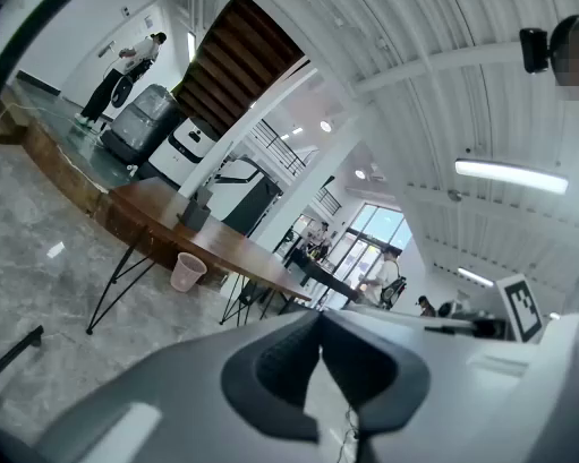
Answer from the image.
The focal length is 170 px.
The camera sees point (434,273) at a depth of 4.36 metres.
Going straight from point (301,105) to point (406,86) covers 6.17 metres.
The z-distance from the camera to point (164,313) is 1.05 metres.
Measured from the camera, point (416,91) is 1.18 metres away.
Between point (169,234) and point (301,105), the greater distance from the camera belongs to point (301,105).
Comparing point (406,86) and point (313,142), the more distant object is point (313,142).
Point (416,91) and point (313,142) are 6.59 metres apart.
